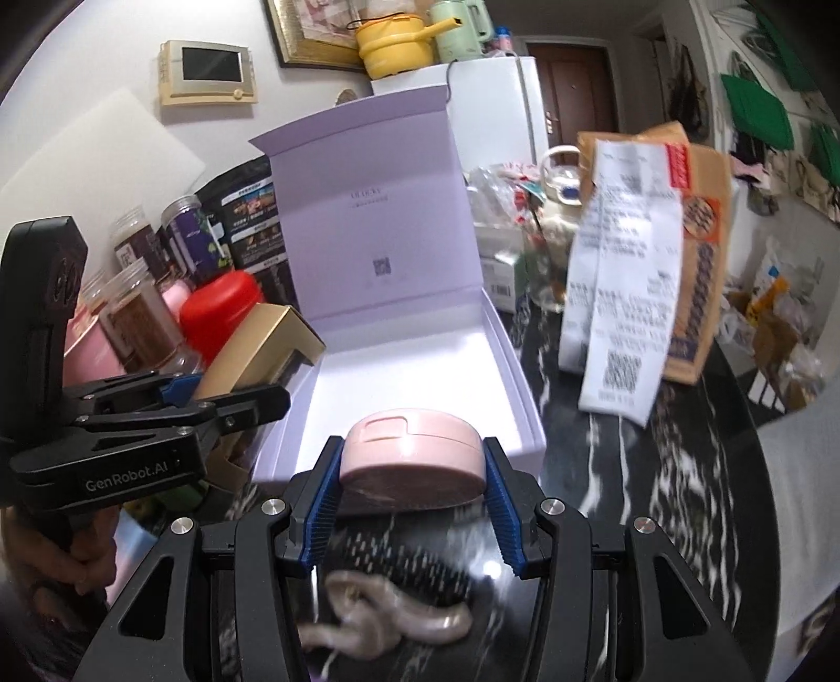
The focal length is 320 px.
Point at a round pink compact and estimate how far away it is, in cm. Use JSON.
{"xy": [409, 451], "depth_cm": 8.9}
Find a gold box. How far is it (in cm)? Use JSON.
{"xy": [257, 346], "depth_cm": 14.7}
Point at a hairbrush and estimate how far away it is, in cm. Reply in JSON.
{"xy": [399, 593], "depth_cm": 16.5}
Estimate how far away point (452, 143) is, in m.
0.306
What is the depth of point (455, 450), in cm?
9.4
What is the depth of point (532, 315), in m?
0.396
